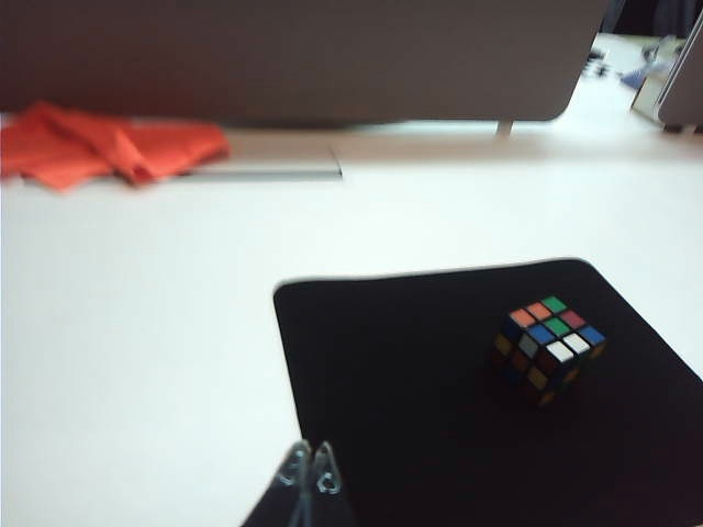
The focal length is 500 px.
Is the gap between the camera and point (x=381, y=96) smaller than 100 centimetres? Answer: yes
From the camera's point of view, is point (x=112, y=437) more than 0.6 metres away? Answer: no
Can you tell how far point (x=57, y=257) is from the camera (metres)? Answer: 0.468
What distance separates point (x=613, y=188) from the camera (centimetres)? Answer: 73.9
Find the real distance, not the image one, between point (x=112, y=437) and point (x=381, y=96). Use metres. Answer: 0.571
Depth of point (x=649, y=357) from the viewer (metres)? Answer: 0.465
